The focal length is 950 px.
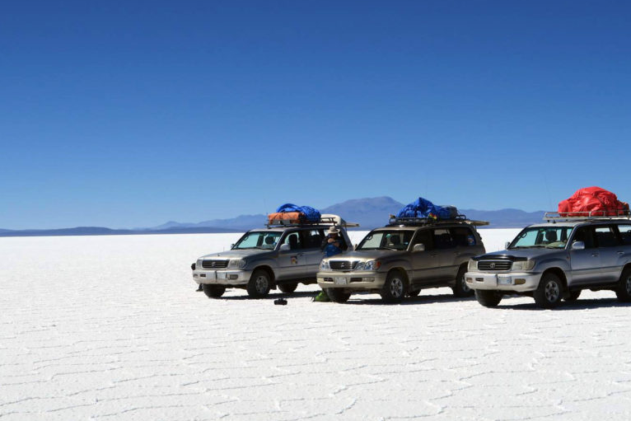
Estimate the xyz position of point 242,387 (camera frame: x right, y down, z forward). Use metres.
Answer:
(-0.73, 1.77, 9.55)

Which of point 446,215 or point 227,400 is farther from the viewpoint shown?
point 446,215

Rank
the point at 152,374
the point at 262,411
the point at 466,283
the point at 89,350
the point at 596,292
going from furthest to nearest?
the point at 596,292, the point at 466,283, the point at 89,350, the point at 152,374, the point at 262,411

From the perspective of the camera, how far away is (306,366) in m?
10.9

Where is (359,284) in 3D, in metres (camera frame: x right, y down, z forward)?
(0.88, 1.49, 19.17)

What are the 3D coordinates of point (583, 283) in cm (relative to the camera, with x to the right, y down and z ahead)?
(512, 140, 1831)

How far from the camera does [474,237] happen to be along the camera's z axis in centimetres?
2126

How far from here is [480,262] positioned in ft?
59.8

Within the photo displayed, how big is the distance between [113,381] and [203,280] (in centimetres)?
1114

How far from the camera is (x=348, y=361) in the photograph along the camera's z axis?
11273mm

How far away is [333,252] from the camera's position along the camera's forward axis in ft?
69.7

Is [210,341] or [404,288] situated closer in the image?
[210,341]

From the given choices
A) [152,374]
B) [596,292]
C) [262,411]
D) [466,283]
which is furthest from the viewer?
[596,292]

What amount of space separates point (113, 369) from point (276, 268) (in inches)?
428

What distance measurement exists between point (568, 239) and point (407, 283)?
11.0 feet

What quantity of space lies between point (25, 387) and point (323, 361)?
3.45 m

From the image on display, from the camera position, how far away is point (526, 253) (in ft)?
59.2

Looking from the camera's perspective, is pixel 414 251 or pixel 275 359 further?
pixel 414 251

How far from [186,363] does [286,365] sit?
3.87 feet

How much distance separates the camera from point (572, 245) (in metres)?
18.3

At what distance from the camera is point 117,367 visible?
1097cm

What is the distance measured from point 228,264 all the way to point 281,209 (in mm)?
3763

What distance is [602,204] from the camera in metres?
20.2
